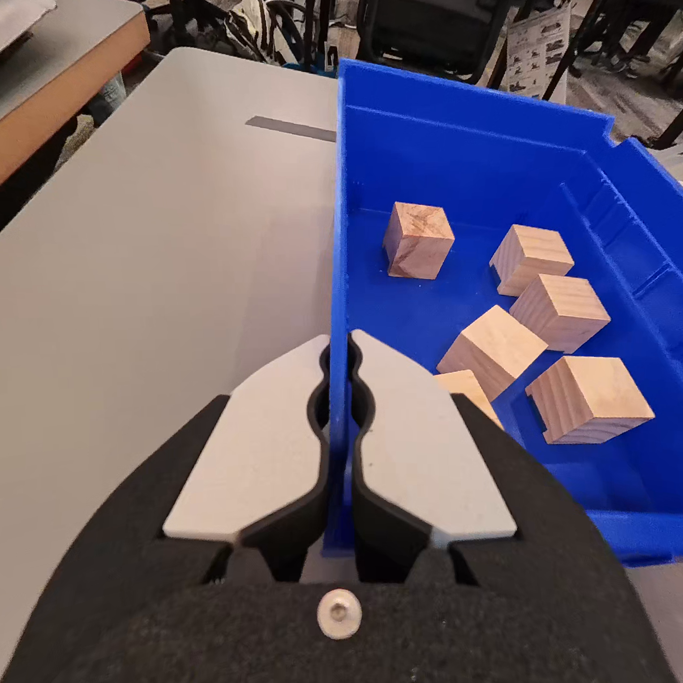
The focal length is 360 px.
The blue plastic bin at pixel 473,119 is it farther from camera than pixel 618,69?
no
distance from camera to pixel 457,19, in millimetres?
1390
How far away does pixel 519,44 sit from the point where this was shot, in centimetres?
195.7
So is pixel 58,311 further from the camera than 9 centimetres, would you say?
yes
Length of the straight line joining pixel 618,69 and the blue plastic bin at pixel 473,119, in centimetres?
513.8
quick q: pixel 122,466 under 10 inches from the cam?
yes
